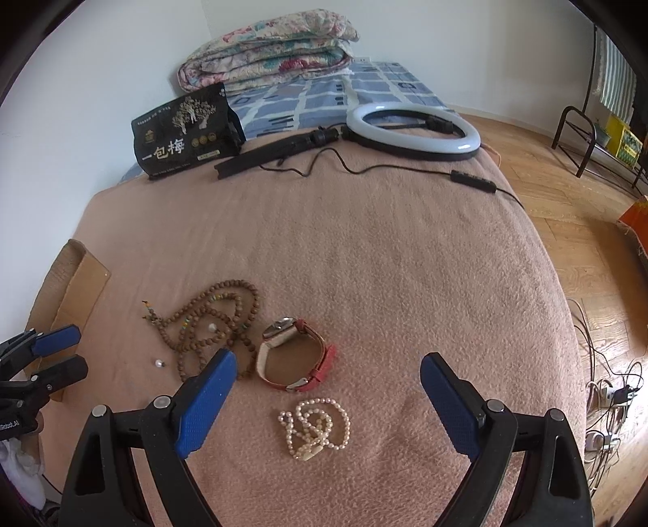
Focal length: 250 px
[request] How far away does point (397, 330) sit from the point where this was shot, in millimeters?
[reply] 201 mm
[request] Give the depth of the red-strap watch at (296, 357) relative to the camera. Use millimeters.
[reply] 198 mm
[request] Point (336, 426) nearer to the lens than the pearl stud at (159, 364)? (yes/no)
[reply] Yes
